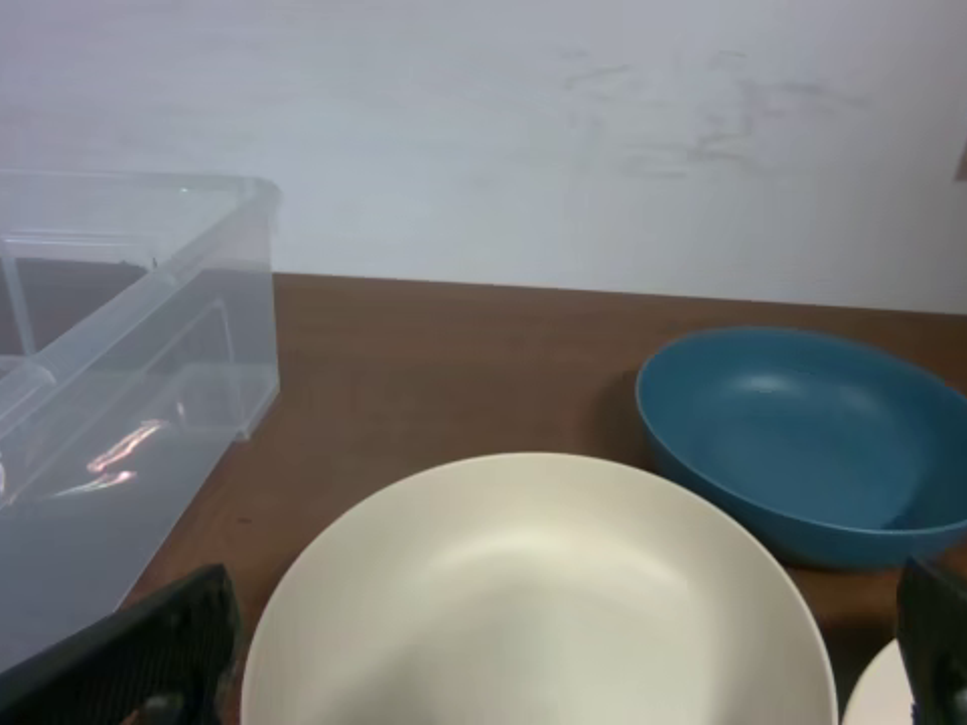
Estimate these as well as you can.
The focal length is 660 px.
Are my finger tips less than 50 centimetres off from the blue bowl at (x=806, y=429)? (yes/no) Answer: Yes.
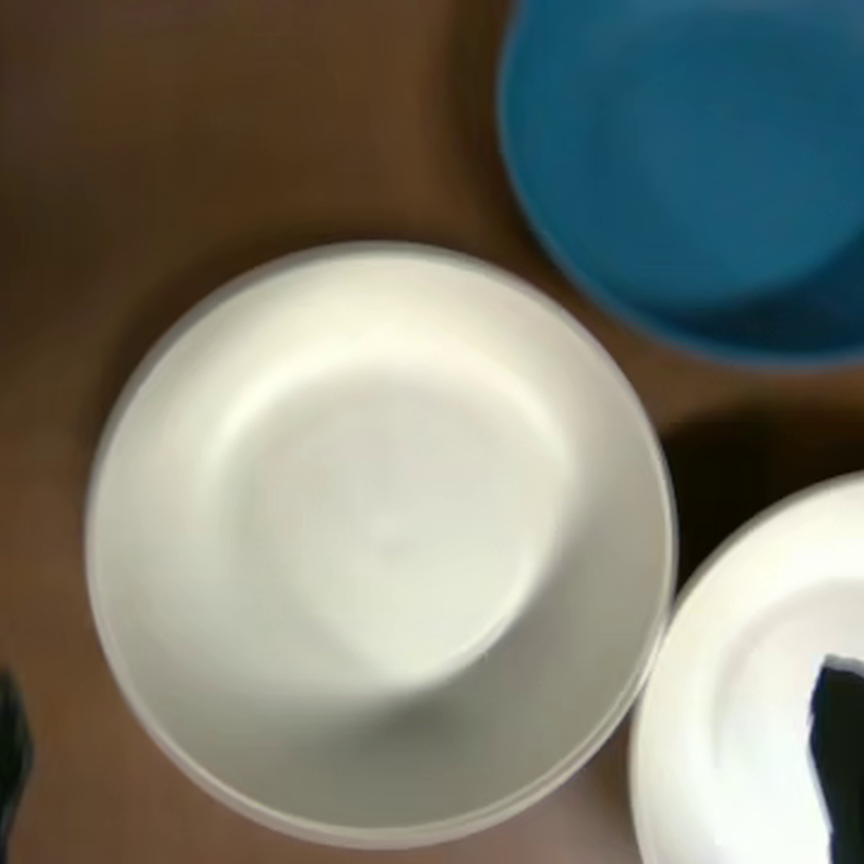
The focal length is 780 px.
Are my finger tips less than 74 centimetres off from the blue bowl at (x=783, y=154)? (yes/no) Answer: Yes.
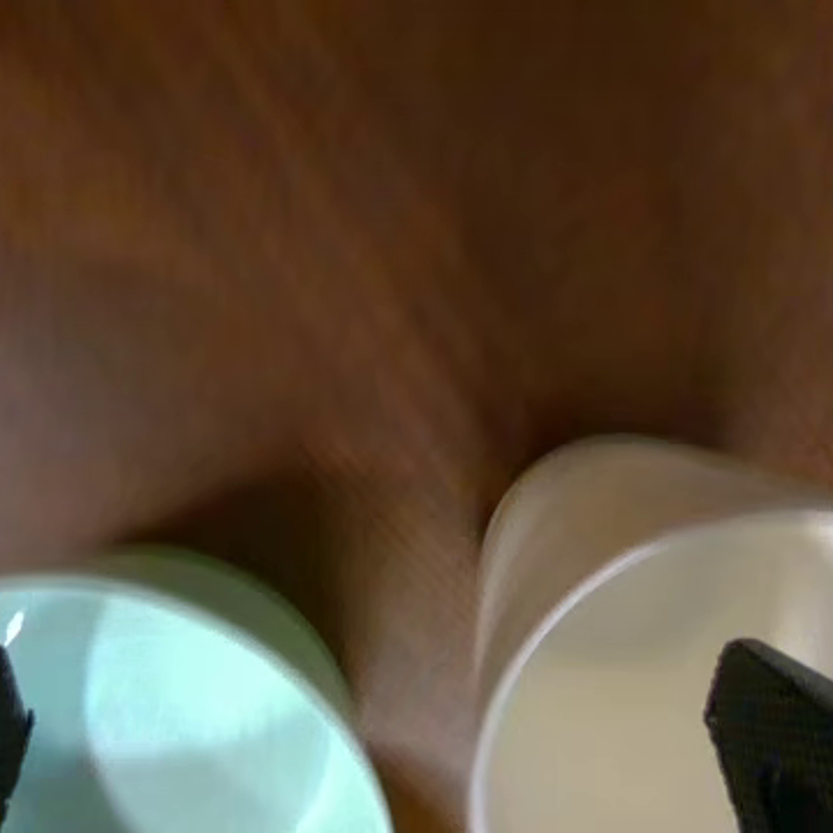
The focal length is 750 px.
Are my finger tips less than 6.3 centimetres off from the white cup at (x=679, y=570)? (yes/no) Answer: No.
